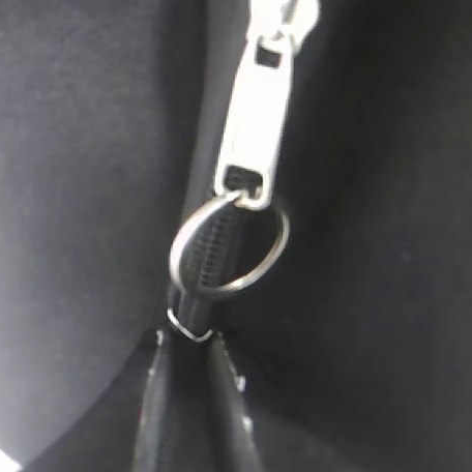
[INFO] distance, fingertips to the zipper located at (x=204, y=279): 0.03 m
